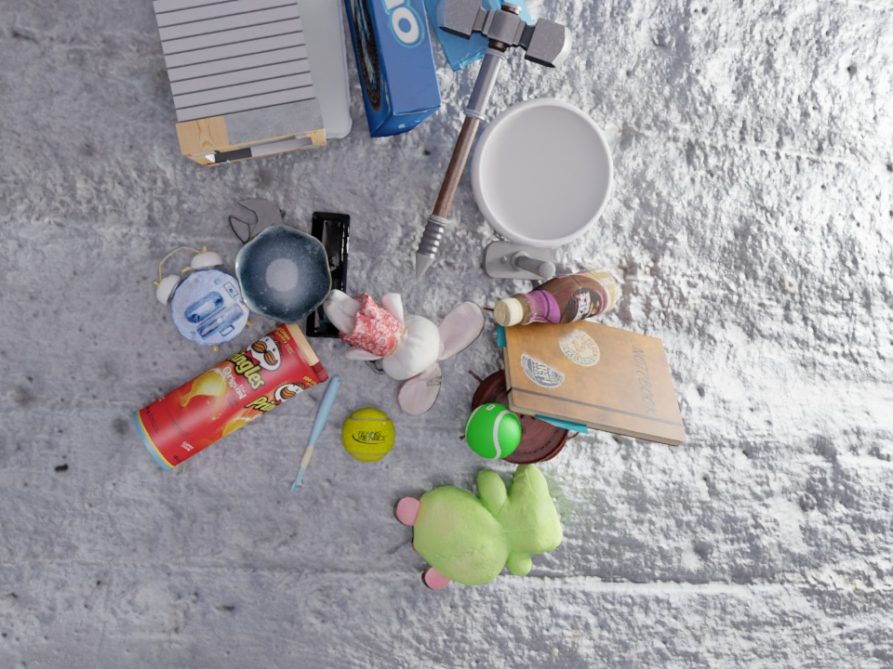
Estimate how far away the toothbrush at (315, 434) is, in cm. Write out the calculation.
Edges: (336, 376), (293, 492)
Actual span parallel to the image plane ~ 15.3 cm
Apparent span = sqrt((336 - 293)**2 + (492 - 376)**2) = 124 px
Focal length ~ 850 px
Depth = focal length * actual span / apparent span = 850 * 15.3 / 124 = 104.9 cm
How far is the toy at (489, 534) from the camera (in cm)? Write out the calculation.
Edges: (416, 552), (555, 502)
Actual span parallel to the image plane ~ 18.4 cm
Apparent span = sqrt((555 - 416)**2 + (552 - 502)**2) = 148 px
Depth = focal length * actual span / apparent span = 850 * 18.4 / 148 = 105.7 cm
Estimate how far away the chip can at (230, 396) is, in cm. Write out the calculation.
Edges: (144, 444), (312, 348)
Actual span parallel to the image plane ~ 22.5 cm
Apparent span = sqrt((312 - 144)**2 + (444 - 348)**2) = 193 px
Depth = focal length * actual span / apparent span = 850 * 22.5 / 193 = 99.1 cm
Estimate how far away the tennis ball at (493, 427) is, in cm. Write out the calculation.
Edges: (465, 431), (521, 431)
Actual span parallel to the image plane ~ 6.6 cm
Apparent span = 521 - 465 = 56 px
Depth = focal length * actual span / apparent span = 850 * 6.6 / 56 = 100.2 cm
